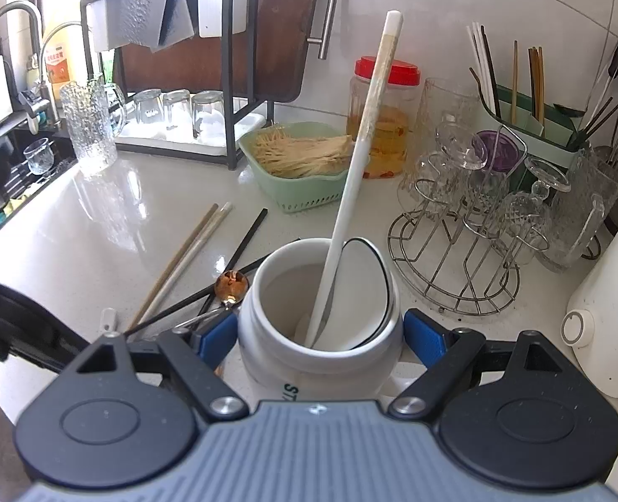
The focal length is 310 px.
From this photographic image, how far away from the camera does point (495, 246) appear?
334mm

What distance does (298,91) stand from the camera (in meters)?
0.412

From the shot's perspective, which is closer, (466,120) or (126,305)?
(126,305)

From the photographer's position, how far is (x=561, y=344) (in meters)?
0.245

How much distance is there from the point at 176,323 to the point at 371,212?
0.851 ft

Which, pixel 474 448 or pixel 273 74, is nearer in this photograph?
pixel 474 448

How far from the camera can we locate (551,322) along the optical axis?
0.876ft

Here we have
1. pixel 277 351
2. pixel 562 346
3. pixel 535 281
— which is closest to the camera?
pixel 277 351

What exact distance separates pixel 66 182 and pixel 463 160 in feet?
1.879

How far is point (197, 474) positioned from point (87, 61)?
584 millimetres

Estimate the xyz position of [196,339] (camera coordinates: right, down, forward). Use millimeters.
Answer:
(-35, 28, 90)

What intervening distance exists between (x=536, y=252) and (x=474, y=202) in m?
0.139

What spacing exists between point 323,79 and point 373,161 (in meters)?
0.174

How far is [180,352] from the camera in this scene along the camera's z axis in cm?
7.6

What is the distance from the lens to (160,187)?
391 mm

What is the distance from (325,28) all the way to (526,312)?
448 mm

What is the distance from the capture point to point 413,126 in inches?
15.74

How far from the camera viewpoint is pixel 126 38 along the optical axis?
33.1 centimetres

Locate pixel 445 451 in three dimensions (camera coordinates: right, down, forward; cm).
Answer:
(2.4, 3.7, 4.3)

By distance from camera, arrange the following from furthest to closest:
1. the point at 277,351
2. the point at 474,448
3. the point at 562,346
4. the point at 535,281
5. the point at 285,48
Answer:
the point at 285,48 > the point at 535,281 > the point at 562,346 > the point at 277,351 > the point at 474,448

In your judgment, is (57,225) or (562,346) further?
(57,225)

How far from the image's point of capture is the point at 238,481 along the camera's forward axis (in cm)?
3.8

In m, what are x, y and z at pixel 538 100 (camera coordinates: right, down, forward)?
(0.299, -0.195, 0.285)
